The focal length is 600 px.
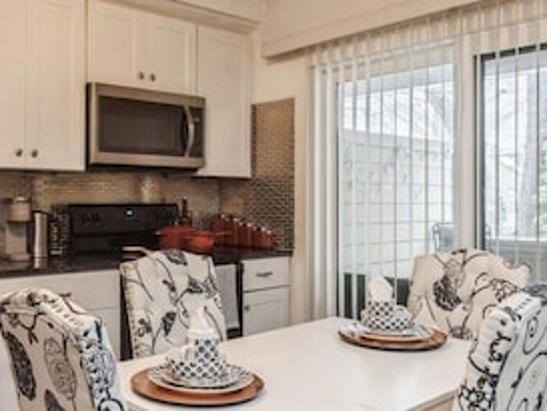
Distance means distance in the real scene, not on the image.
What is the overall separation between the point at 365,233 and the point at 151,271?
60.0 inches

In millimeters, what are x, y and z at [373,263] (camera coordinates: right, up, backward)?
(482, -301, -3294)

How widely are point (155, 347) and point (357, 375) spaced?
69 centimetres

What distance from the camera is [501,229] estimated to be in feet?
9.33

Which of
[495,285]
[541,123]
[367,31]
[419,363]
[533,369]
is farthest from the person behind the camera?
[367,31]

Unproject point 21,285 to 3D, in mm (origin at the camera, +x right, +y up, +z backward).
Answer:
(-1069, -343, -2388)

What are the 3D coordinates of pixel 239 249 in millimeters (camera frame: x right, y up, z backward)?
(-226, -266, -3655)

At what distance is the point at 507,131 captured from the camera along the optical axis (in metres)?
2.83

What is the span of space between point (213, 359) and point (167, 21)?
2.39 m

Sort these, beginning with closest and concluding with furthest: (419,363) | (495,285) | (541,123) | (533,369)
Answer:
1. (533,369)
2. (419,363)
3. (495,285)
4. (541,123)

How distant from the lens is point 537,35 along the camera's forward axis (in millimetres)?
2760

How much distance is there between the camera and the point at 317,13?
3.46m

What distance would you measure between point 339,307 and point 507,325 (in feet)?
7.24

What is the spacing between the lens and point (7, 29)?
102 inches

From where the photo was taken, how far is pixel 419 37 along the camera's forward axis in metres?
3.10

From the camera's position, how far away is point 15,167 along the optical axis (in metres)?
2.66

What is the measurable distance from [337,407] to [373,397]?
0.13 metres

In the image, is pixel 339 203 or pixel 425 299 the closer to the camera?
pixel 425 299

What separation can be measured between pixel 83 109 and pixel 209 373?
1.91 meters

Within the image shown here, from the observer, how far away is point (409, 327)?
2100 mm

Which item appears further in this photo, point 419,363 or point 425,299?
point 425,299

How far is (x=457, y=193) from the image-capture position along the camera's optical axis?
2988 millimetres

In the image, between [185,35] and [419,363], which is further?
[185,35]
